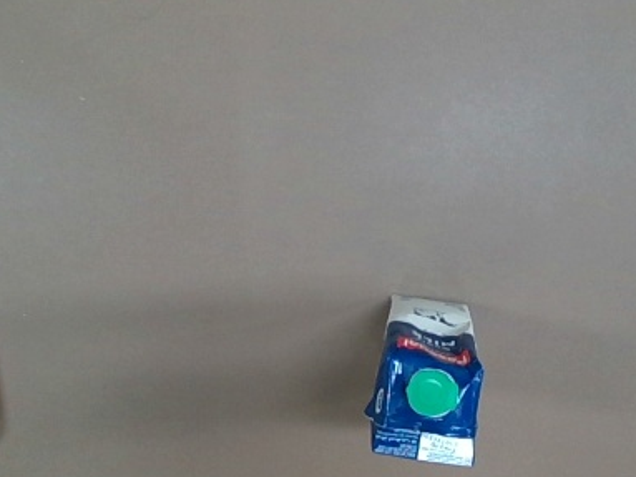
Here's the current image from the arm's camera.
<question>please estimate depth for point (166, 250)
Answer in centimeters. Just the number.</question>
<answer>65.2</answer>
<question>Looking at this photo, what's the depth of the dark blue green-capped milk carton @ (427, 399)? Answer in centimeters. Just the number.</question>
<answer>42.2</answer>
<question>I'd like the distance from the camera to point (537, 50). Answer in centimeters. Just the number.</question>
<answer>59.4</answer>
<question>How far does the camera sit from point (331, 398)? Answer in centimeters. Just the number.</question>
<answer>64.2</answer>
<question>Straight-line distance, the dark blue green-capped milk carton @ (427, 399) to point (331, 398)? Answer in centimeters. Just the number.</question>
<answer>23.5</answer>
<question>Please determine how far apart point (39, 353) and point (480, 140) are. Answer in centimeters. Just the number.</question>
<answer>48.9</answer>
